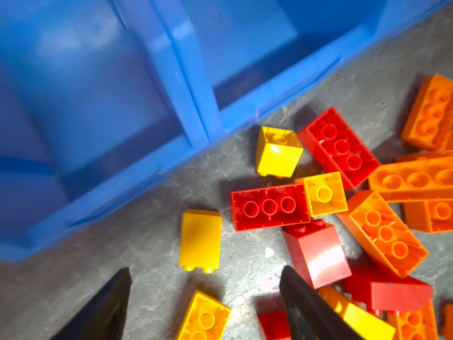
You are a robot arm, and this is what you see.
**After a left-right flip of the image, is the yellow lego at (279, 149) to the left or right of the orange brick at (427, 108)?**
right

**If a cloth were dragged sideways across the view toward the left, which would be the final one it met, the yellow brick at (202, 223) or the yellow lego at (279, 149)?**
the yellow brick

**Picture a shutter sliding up over the image from the bottom. Which gets covered first: the yellow brick at (202, 223) or the orange brick at (427, 108)?**
the yellow brick

**Which direction, as seen by the camera, would carry the orange brick at (427, 108) toward the yellow brick at (202, 223) rather than away from it: right or left?**
left

